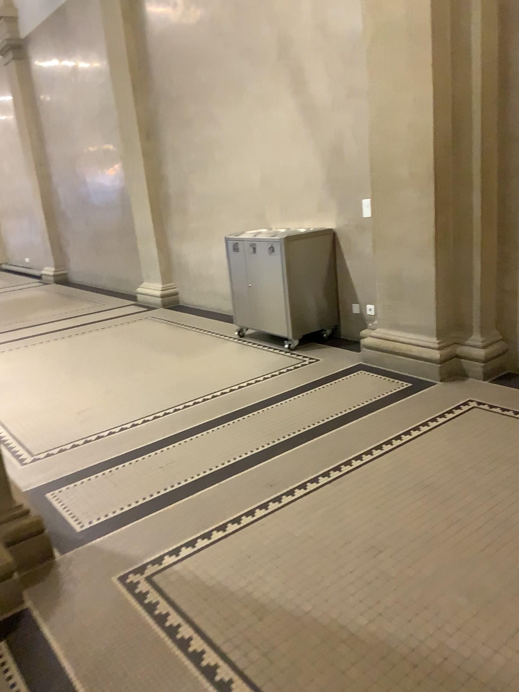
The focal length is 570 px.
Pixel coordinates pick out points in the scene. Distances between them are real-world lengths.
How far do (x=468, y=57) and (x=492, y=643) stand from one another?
3361 mm

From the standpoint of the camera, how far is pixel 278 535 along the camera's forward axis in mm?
2469

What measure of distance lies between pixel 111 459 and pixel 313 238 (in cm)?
259

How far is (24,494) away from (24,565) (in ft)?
1.81

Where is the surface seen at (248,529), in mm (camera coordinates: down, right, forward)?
(842, -42, 2527)

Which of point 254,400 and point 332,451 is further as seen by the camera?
point 254,400

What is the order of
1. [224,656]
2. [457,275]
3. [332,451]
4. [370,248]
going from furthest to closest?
[370,248]
[457,275]
[332,451]
[224,656]

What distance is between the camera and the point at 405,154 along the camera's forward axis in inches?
155

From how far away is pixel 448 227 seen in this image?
3.91m

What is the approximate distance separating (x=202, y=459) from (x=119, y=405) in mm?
1198

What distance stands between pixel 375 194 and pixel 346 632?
315 cm

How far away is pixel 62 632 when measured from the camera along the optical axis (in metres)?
2.03

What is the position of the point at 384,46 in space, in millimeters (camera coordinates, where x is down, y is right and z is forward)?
(-1945, 835, 3820)

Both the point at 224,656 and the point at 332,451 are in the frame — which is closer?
the point at 224,656

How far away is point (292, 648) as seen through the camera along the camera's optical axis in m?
1.85

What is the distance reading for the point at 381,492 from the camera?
2.71m

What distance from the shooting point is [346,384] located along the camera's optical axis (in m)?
4.16

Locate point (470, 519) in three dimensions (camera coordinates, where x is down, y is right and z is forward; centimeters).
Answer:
(76, 89, 242)

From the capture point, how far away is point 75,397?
4.41m

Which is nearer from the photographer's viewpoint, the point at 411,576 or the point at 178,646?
the point at 178,646

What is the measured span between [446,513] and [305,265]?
2837mm

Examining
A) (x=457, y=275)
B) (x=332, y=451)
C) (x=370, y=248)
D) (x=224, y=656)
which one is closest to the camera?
(x=224, y=656)

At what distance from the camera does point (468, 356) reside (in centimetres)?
400
